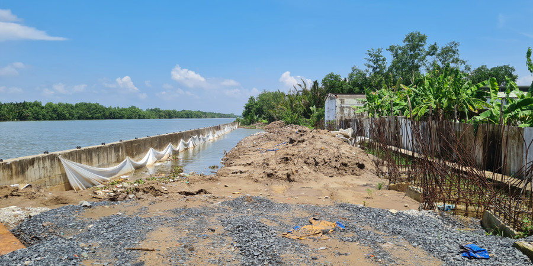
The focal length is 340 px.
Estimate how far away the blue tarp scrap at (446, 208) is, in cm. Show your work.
Edge pixels: (437, 207), (455, 207)
Real span ≈ 35.9 cm
Apparent span = 455 − 437 = 18 px
Distance from the camera = focal length × real span ÷ apparent span = 340 × 35.9 ÷ 18 = 678.1 cm
